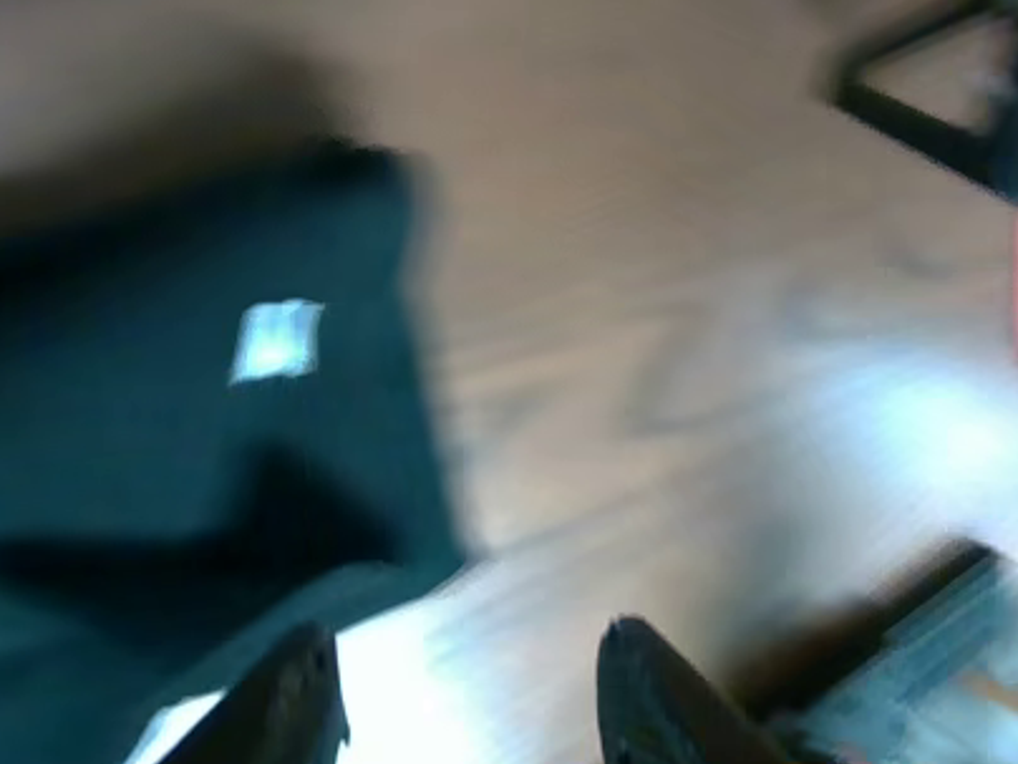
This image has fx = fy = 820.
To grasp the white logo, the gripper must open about one inch.
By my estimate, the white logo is eleven inches from the camera.
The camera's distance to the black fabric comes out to ten inches.
